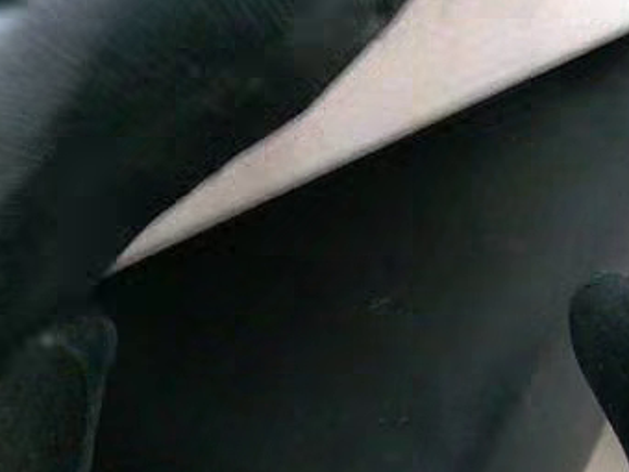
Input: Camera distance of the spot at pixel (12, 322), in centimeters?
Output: 7.5 cm
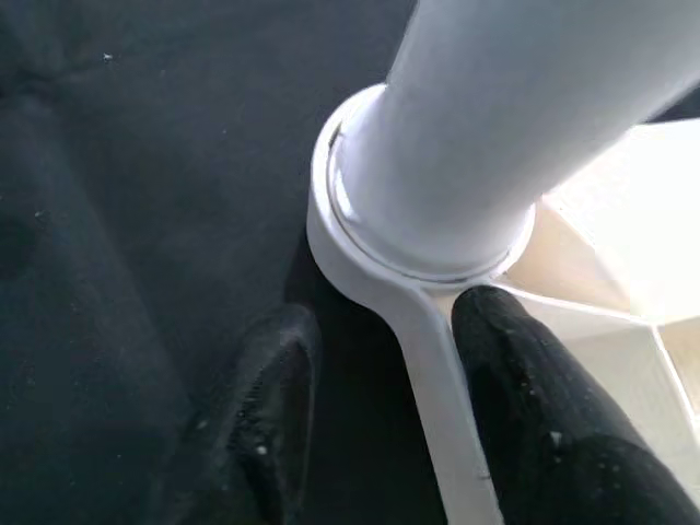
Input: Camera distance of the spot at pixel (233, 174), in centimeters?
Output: 15.9 cm
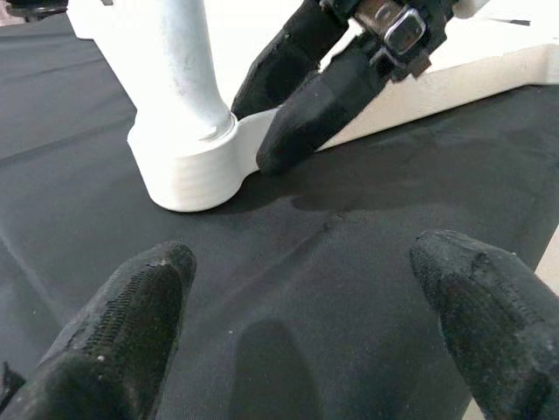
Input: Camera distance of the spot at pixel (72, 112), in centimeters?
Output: 31.1 cm
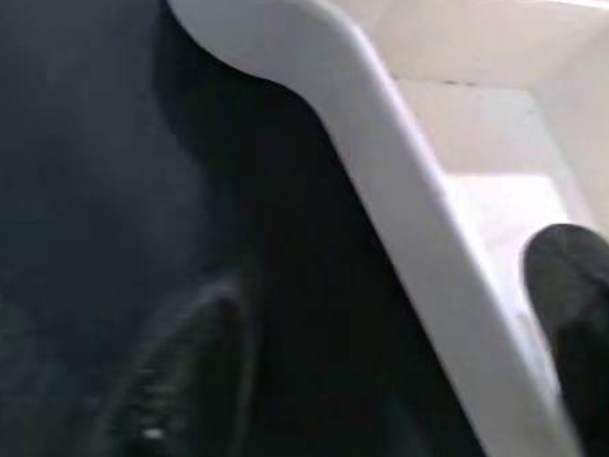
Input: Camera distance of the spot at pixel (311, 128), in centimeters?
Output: 13.1 cm
